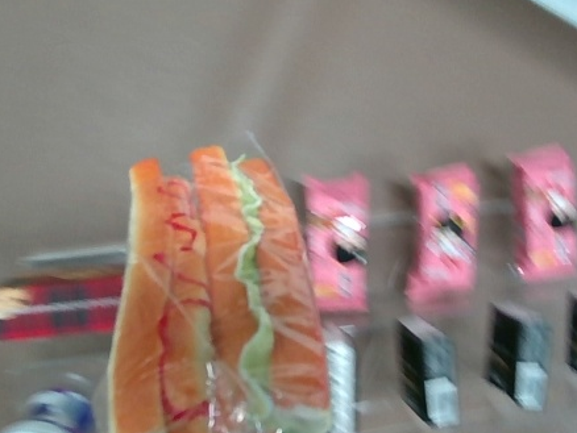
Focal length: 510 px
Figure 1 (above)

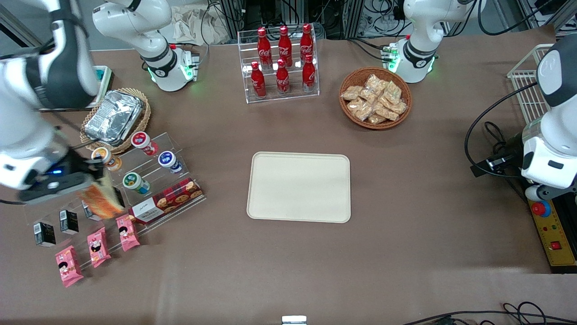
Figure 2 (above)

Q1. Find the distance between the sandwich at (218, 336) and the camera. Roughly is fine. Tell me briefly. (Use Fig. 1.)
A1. 0.11 meters.

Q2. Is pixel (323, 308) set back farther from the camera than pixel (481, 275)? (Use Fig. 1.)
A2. No

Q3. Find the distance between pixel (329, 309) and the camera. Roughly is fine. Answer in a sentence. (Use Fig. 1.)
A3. The camera is 0.46 meters from pixel (329, 309).

